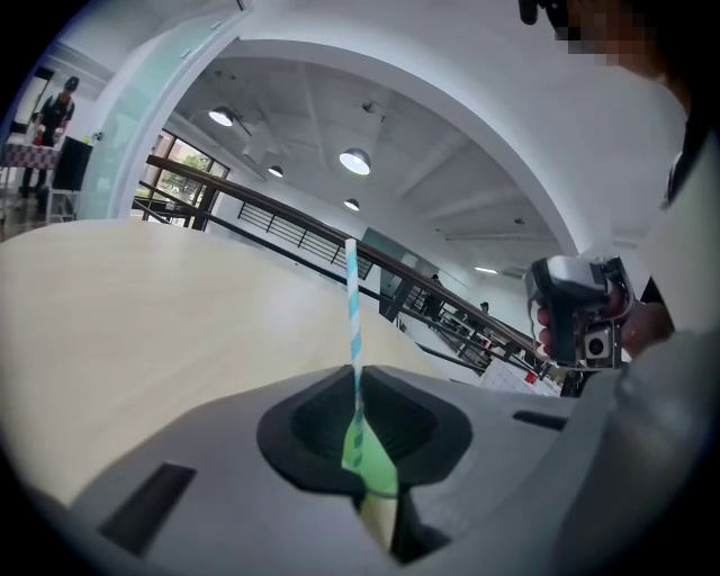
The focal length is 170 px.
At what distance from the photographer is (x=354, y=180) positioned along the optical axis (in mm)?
5399

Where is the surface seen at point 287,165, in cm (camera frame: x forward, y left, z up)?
(515.5, 263.6, 436.5)

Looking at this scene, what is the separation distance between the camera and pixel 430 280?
988 mm

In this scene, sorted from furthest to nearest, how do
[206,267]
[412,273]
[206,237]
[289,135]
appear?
[289,135], [412,273], [206,237], [206,267]

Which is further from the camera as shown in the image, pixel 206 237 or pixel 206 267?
pixel 206 237

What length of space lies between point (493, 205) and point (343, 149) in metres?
4.28

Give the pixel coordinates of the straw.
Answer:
(353, 303)

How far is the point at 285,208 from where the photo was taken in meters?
0.82

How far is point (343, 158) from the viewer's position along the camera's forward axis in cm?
218.8

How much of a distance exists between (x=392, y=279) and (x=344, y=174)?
4547mm

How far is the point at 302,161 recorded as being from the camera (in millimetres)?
5066

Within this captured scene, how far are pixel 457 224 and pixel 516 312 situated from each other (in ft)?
13.42

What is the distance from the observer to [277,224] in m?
6.09

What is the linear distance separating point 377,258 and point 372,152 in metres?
4.40

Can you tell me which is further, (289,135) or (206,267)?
(289,135)

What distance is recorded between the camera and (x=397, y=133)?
2.80 m

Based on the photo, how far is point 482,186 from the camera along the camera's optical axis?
10.102 ft

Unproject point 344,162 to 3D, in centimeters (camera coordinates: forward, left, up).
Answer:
(229.3, 23.1, 191.3)
